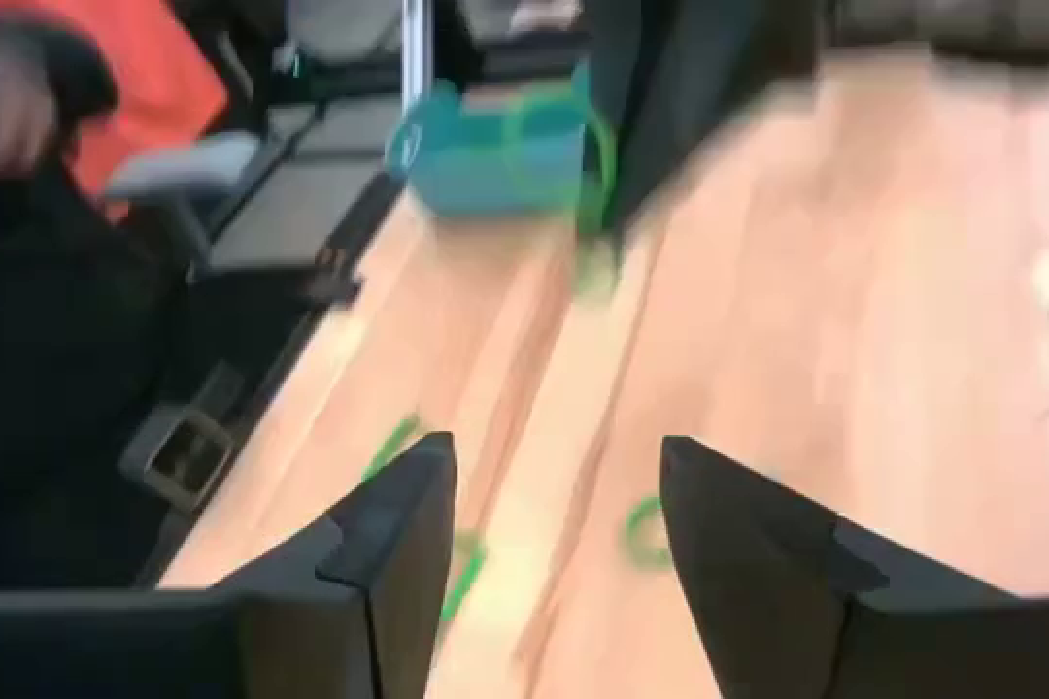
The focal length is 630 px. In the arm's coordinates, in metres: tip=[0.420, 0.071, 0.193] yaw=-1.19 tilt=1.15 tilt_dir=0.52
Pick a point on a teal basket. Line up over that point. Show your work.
Teal basket: at (486, 162)
Spot straight below the gripper: below the picture
Gap right in the picture ≈ -0.057 m
Gap up in the picture ≈ 0.320 m
Picture right, in the arm's axes = (cos(yaw), sin(yaw)) = (cos(-1.19), sin(-1.19)) = (0.372, -0.928)
Picture up, in the arm's axes = (-sin(yaw), cos(yaw)) = (0.928, 0.372)
Move = gap right × picture right + gap up × picture up = -0.057 × (0.372, -0.928) + 0.320 × (0.928, 0.372) = (0.276, 0.172) m
Target = tip + move = (0.420, 0.071) + (0.276, 0.172) = (0.696, 0.243) m
Length of the move = √(0.276² + 0.172²) = 0.325 m
Already lined up (within 0.02 m)? 0.325 ≥ 0.02, so no
